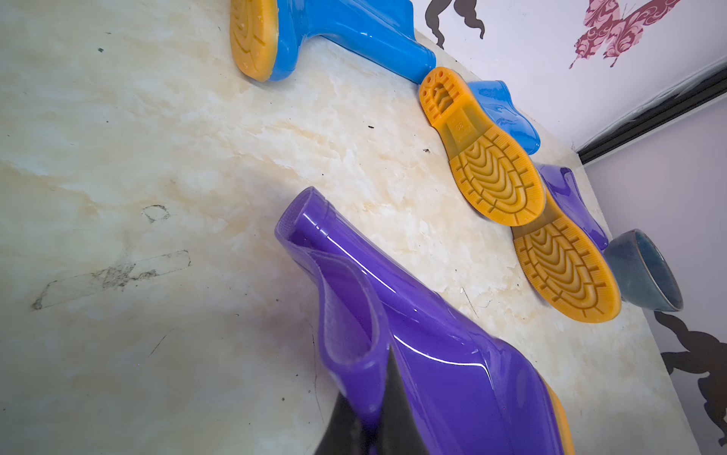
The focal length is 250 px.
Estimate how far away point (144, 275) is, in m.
0.156
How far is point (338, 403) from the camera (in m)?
0.074
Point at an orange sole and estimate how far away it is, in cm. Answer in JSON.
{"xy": [490, 165], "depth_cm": 32.4}
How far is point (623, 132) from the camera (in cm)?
68.9
